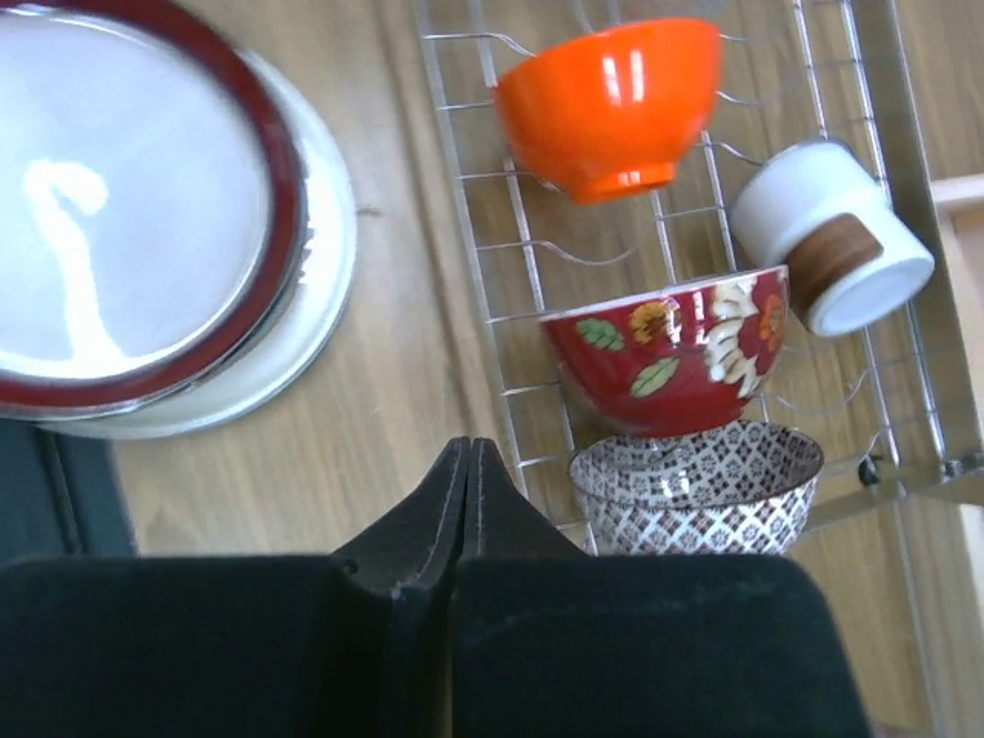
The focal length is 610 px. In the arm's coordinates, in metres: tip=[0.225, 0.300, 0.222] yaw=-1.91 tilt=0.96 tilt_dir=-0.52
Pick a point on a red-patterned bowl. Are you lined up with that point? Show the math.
Red-patterned bowl: at (671, 362)
Spot straight below the gripper: (397, 432)
Gap right in the image ≈ 0.096 m
Gap up in the image ≈ 0.029 m
Image right, in the arm's axes = (cos(yaw), sin(yaw)) = (cos(-1.91), sin(-1.91)) = (-0.333, -0.943)
Image up, in the arm's axes = (-sin(yaw), cos(yaw)) = (0.943, -0.333)
Move = gap right × image right + gap up × image up = 0.096 × (-0.333, -0.943) + 0.029 × (0.943, -0.333) = (-0.005, -0.100) m
Target = tip + move = (0.225, 0.300) + (-0.005, -0.100) = (0.220, 0.200) m
Distance to move = √((-0.005)² + (-0.100)²) = 0.100 m
Lined up (within 0.02 m)? 0.100 ≥ 0.02, so no
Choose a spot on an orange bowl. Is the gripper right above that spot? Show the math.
Orange bowl: at (603, 114)
Spot straight below the gripper: (397, 432)
Gap right in the image ≈ 0.077 m
Gap up in the image ≈ 0.136 m
Image right, in the arm's axes = (cos(yaw), sin(yaw)) = (cos(-1.91), sin(-1.91)) = (-0.333, -0.943)
Image up, in the arm's axes = (-sin(yaw), cos(yaw)) = (0.943, -0.333)
Move = gap right × image right + gap up × image up = 0.077 × (-0.333, -0.943) + 0.136 × (0.943, -0.333) = (0.103, -0.118) m
Target = tip + move = (0.225, 0.300) + (0.103, -0.118) = (0.328, 0.182) m
Distance to move = √(0.103² + (-0.118)²) = 0.157 m
Lined up (within 0.02 m)? 0.157 ≥ 0.02, so no
